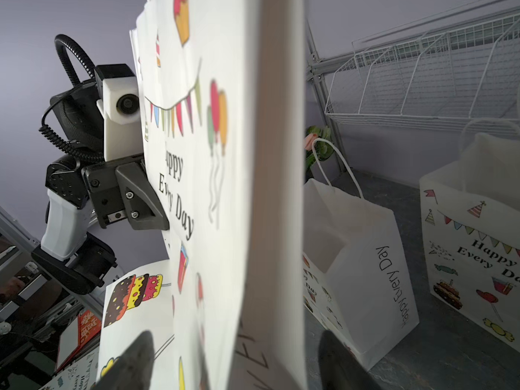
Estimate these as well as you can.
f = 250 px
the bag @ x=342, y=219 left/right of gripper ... right
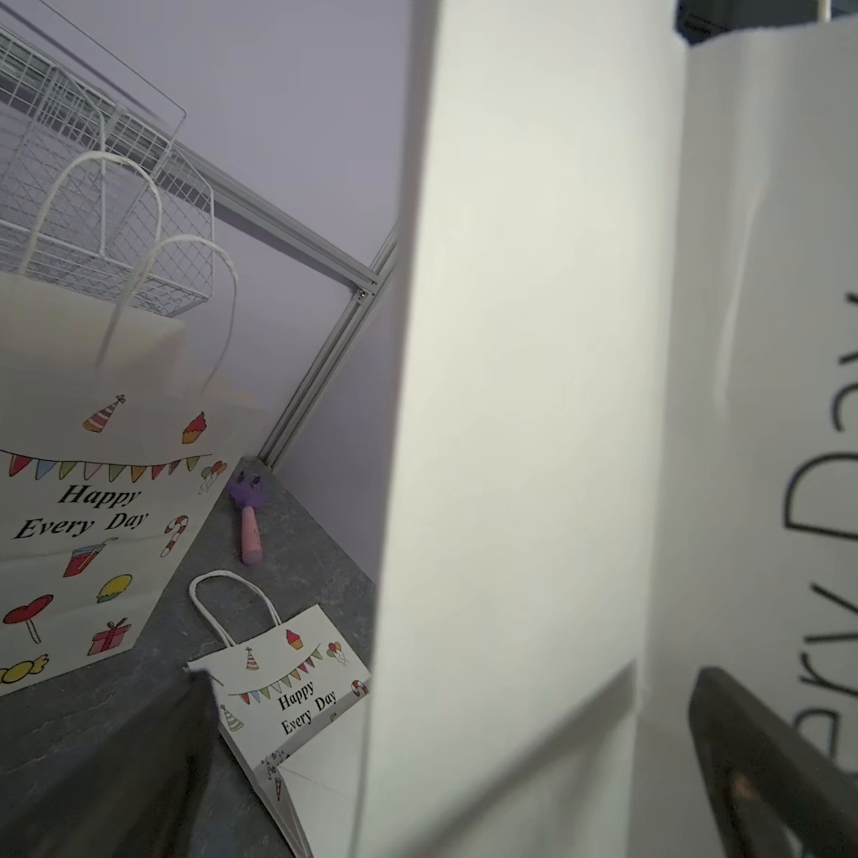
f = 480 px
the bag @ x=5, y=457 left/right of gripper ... left
